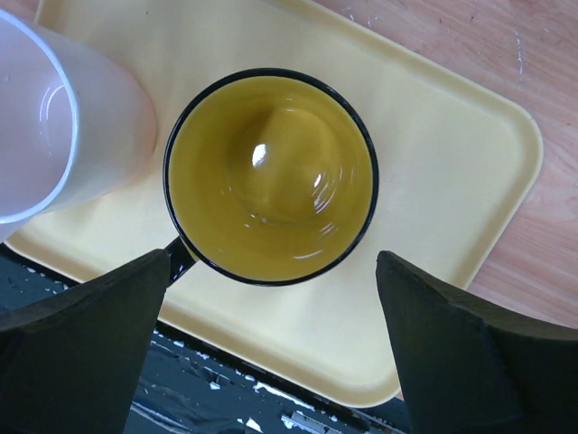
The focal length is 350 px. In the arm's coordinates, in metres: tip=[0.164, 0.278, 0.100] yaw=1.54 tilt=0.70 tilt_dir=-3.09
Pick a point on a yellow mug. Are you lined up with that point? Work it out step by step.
Yellow mug: at (271, 176)
Going straight down, the gripper lands at: (282, 231)
Offset right in the image ≈ -0.009 m
Offset up in the image ≈ 0.031 m
Image right, in the arm's axes = (cos(yaw), sin(yaw)) = (cos(1.54), sin(1.54)) = (0.031, 1.000)
Image up, in the arm's axes = (-sin(yaw), cos(yaw)) = (-1.000, 0.031)
Move = offset right × image right + offset up × image up = -0.009 × (0.031, 1.000) + 0.031 × (-1.000, 0.031) = (-0.031, -0.008) m
Target = tip + move = (0.164, 0.278) + (-0.031, -0.008) = (0.133, 0.270) m
Length of the move = √((-0.031)² + (-0.008)²) = 0.032 m
Lined up (within 0.02 m)? 0.032 ≥ 0.02, so no
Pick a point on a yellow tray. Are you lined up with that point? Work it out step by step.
Yellow tray: at (452, 136)
Going straight down, the gripper lands at: (282, 231)
Offset right in the image ≈ 0.102 m
Offset up in the image ≈ 0.056 m
Image right, in the arm's axes = (cos(yaw), sin(yaw)) = (cos(1.54), sin(1.54)) = (0.031, 1.000)
Image up, in the arm's axes = (-sin(yaw), cos(yaw)) = (-1.000, 0.031)
Move = offset right × image right + offset up × image up = 0.102 × (0.031, 1.000) + 0.056 × (-1.000, 0.031) = (-0.053, 0.104) m
Target = tip + move = (0.164, 0.278) + (-0.053, 0.104) = (0.111, 0.382) m
Length of the move = √((-0.053)² + 0.104²) = 0.117 m
Lined up (within 0.02 m)? 0.117 ≥ 0.02, so no
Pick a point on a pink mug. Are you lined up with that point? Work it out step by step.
Pink mug: at (63, 117)
Going straight down, the gripper lands at: (282, 231)
Offset right in the image ≈ -0.136 m
Offset up in the image ≈ 0.066 m
Image right, in the arm's axes = (cos(yaw), sin(yaw)) = (cos(1.54), sin(1.54)) = (0.031, 1.000)
Image up, in the arm's axes = (-sin(yaw), cos(yaw)) = (-1.000, 0.031)
Move = offset right × image right + offset up × image up = -0.136 × (0.031, 1.000) + 0.066 × (-1.000, 0.031) = (-0.070, -0.134) m
Target = tip + move = (0.164, 0.278) + (-0.070, -0.134) = (0.094, 0.144) m
Length of the move = √((-0.070)² + (-0.134)²) = 0.151 m
Lined up (within 0.02 m)? 0.151 ≥ 0.02, so no
